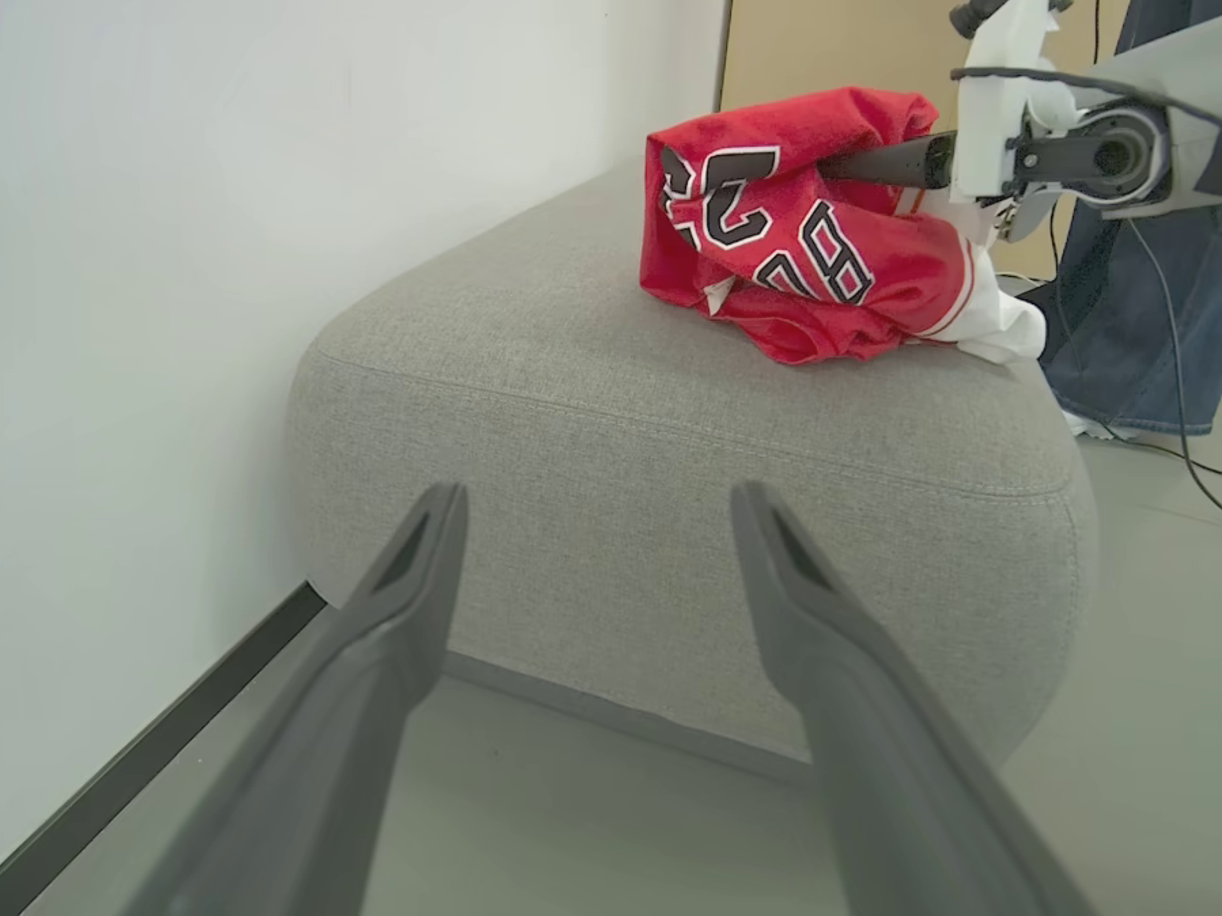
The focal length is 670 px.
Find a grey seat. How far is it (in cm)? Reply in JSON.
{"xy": [695, 480], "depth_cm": 38.5}
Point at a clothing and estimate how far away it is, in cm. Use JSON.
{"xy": [805, 245], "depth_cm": 35.8}
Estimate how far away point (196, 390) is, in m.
0.490
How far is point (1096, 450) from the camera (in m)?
1.032
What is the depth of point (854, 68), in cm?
163.8
